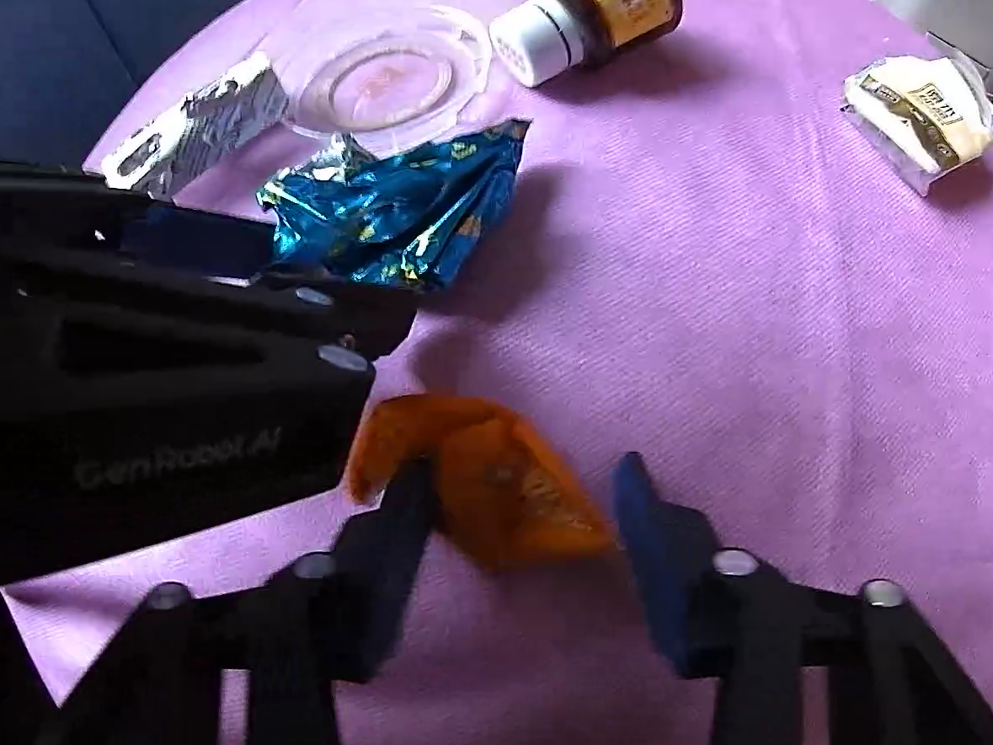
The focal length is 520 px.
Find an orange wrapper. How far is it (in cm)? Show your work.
Pixel: (500, 489)
Opposite edges: (454, 546), (523, 418)
Apparent span = sqrt((523 - 454)^2 + (546 - 418)^2) = 145 px
Physical span: about 3.4 cm
Distance from the camera = focal length * physical span / apparent span = 520 * 3.4 / 145 = 12.2 cm
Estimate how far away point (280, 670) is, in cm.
5.2
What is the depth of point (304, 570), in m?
0.073
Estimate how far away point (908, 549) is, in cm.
11.2
